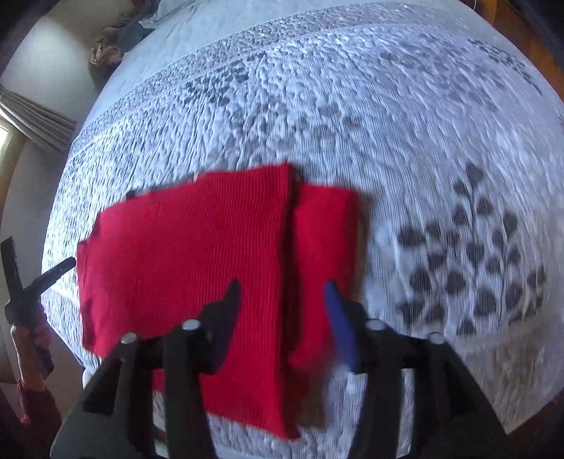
**Determine whether the surface at (x=359, y=80) or the surface at (x=322, y=386) is closer to the camera.**
The surface at (x=322, y=386).

**How far away does the surface at (x=232, y=114) sit from the point where this was shot in m?**
About 0.280m.

**Pick the farther one: the surface at (x=355, y=324) or the surface at (x=302, y=156).**
The surface at (x=302, y=156).

**how far apart the surface at (x=355, y=324) and the surface at (x=332, y=310)
(in m)**
About 0.022m.

**Find which of the surface at (x=332, y=310) and the surface at (x=325, y=76) lies farther from the camera.**
The surface at (x=325, y=76).

**Any idea how far the surface at (x=302, y=156) is from the surface at (x=322, y=386) in m?**
About 0.222m.

